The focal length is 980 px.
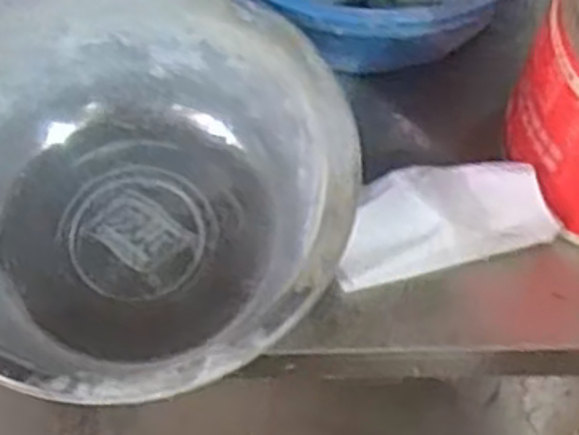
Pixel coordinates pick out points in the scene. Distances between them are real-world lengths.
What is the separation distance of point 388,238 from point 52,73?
0.490ft

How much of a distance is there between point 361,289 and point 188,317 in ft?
0.219

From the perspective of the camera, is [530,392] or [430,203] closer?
[430,203]

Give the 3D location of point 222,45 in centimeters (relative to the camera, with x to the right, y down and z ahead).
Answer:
(-2.6, -6.7, 38.3)

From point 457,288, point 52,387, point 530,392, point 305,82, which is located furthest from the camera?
point 530,392

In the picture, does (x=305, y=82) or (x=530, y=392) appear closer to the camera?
(x=305, y=82)

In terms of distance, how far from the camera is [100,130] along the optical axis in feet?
1.328

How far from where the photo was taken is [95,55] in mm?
391

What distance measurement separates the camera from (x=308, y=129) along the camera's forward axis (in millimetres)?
362

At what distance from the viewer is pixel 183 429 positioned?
654 millimetres

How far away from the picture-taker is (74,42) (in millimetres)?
383

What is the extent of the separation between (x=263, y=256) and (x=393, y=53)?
0.101 meters

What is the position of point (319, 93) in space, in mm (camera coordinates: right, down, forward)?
(11, -43, 349)

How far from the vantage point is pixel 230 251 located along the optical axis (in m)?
0.386

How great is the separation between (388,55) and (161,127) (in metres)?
0.100

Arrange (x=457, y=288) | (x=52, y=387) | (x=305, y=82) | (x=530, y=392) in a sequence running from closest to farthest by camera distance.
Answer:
(x=52, y=387) → (x=305, y=82) → (x=457, y=288) → (x=530, y=392)

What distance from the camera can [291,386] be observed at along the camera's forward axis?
670mm

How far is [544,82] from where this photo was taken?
1.144 feet

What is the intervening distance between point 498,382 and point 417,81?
0.321m

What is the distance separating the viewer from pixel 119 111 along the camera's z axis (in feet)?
1.347

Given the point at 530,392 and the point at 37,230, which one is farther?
the point at 530,392

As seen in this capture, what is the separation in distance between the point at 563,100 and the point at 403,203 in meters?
0.073

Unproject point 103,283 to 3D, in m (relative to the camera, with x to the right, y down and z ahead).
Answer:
(-0.073, 0.026, 0.381)
